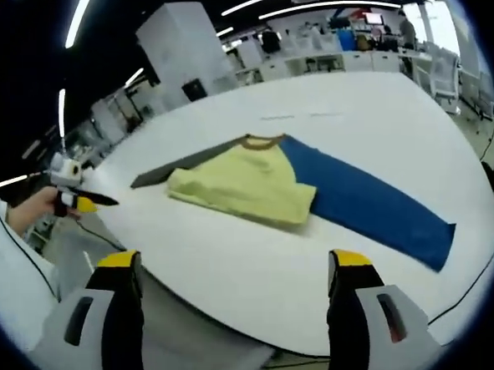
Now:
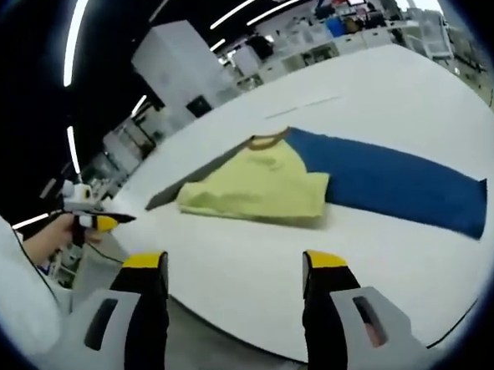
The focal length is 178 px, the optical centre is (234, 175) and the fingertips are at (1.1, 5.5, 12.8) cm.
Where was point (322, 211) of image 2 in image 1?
[305, 220]
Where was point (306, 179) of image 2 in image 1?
[294, 188]
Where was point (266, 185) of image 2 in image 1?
[255, 186]
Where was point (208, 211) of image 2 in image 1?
[196, 200]
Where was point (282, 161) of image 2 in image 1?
[274, 166]
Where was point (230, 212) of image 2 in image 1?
[218, 205]
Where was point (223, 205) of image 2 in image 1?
[212, 197]
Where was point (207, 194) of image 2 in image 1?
[197, 183]
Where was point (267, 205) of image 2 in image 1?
[254, 205]
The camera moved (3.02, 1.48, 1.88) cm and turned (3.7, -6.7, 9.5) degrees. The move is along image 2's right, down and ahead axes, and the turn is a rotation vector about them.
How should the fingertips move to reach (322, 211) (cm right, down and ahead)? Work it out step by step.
In image 1: (305, 220)
Lens distortion: significant, but it mostly cancels in the depth
With the camera's turn undone = (305, 220) rotated by (-3.7, 6.7, -9.5) degrees = (340, 220)
Disparity in x = 340 - 322 = 18 px
Pixels from centre = 340 - 234 = 106 px
Depth = (focal length * move right - pixels from centre * move ahead) / disparity = (178 * 3.02 - 106 * 1.88) / 18 = (537.56 - 199.28) / 18 = 338.28 / 18 = 18.8 cm
Right of the camera ~ 10.3 cm
Down from the camera ~ 4.2 cm
From the fingertips = (right, down, depth) - fingertips = (10.3, 4.2, 18.8) - (1.1, 5.5, 12.8) = (9.2, -1.3, 6.0) cm
Would the fingertips close on that exact spot? no
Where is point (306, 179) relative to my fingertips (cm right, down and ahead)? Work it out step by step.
In image 1: (294, 188)
Lens distortion: too large to triangulate
Depth by eye ~ 25.5 cm
Right of the camera ~ 10.9 cm
Down from the camera ~ 0.5 cm
From the fingertips = (right, down, depth) - fingertips = (10.9, 0.5, 25.5) - (1.1, 5.5, 12.8) = (9.8, -5.0, 12.7) cm
Would the fingertips close on that exact spot? no
